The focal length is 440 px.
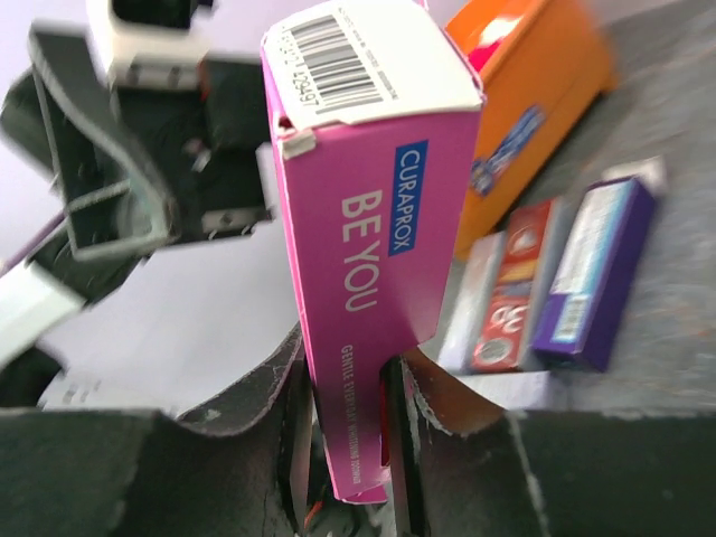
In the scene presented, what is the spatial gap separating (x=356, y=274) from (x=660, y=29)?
2.252 ft

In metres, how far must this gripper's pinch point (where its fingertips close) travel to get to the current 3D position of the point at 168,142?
0.154

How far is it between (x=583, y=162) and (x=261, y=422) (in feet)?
1.839

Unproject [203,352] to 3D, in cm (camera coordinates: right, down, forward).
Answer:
(-27.7, 15.1, 78.9)

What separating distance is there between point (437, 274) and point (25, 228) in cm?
74.4

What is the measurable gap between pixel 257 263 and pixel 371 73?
2.400 feet

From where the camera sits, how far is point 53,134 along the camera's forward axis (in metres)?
0.189

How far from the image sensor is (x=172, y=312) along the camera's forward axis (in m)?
0.753

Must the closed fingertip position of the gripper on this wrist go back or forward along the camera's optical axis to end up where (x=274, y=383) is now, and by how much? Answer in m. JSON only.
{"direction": "back", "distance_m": 0.058}

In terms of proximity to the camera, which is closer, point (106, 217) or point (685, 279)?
point (106, 217)

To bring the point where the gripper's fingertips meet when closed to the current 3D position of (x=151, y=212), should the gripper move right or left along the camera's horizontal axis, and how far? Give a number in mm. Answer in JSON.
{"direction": "left", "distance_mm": 70}

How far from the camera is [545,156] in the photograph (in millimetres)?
545

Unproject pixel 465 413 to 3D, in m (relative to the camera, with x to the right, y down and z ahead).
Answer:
(0.018, 0.024, 0.072)

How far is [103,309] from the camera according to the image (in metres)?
0.716

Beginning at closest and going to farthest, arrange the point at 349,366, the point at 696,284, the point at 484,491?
the point at 484,491
the point at 349,366
the point at 696,284

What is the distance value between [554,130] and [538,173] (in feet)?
0.204

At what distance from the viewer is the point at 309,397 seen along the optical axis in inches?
4.28

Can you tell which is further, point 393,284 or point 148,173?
point 148,173

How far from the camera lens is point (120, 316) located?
0.725m

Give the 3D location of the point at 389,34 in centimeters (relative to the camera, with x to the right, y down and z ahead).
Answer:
(0.6, -3.8, 7.1)

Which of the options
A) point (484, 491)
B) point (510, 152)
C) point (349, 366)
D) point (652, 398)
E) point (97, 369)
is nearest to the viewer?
point (484, 491)

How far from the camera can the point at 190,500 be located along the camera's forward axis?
0.137 ft

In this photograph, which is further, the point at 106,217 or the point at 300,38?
the point at 106,217

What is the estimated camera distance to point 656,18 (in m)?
0.573

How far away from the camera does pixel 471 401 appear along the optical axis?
81 millimetres

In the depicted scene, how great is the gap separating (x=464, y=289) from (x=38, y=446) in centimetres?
48.4

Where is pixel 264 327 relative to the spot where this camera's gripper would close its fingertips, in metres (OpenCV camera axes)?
(-0.168, 0.086, 0.662)
